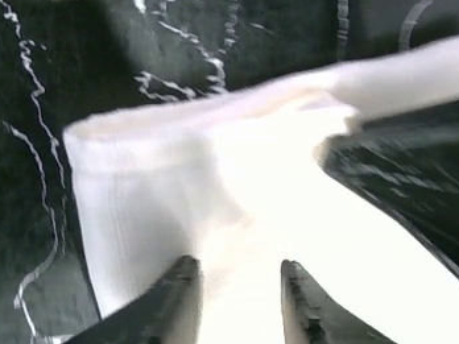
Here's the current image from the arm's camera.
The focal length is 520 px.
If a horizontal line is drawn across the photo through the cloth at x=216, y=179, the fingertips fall below it.
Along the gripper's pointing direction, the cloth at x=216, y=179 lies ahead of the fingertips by 0.016 m.
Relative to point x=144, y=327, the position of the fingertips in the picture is higher.
